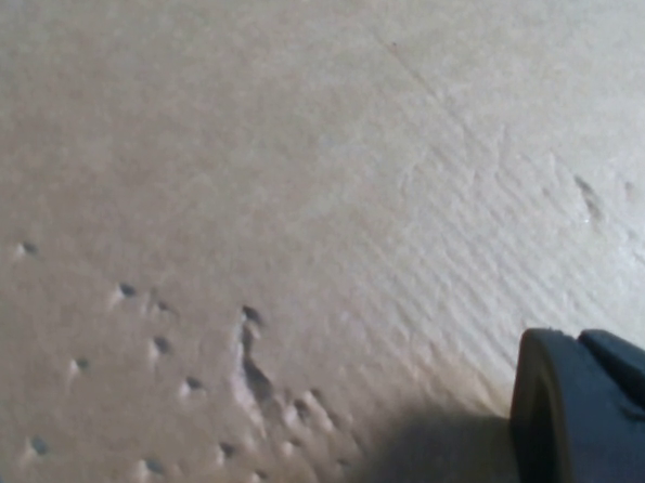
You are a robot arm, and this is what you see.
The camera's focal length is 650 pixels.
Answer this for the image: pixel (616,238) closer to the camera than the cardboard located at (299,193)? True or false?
false
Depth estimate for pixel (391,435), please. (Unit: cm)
Somewhere near 11.6 cm.
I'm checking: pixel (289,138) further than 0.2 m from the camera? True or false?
false
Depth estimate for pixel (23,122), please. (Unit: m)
0.121 m from the camera.
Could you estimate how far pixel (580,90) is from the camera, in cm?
I'd say 17.3 cm.
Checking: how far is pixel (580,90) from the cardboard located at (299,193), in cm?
Roughly 8.7 cm.
